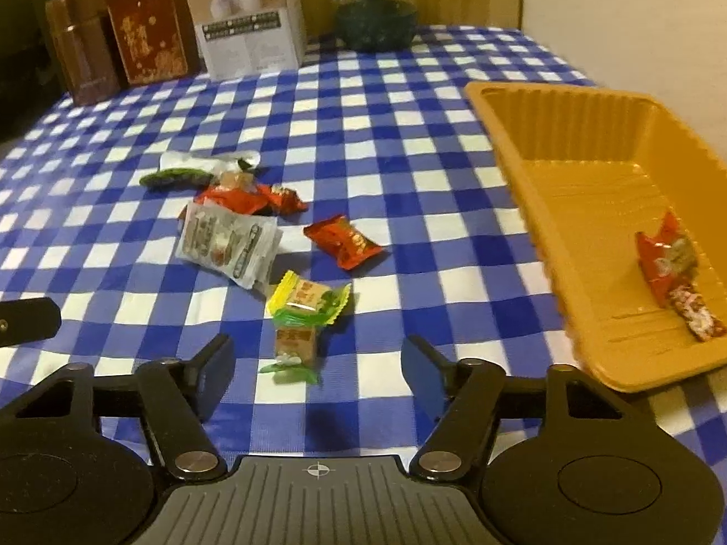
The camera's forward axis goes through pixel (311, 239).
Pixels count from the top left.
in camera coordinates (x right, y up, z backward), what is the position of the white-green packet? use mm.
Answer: (-102, 63, -349)
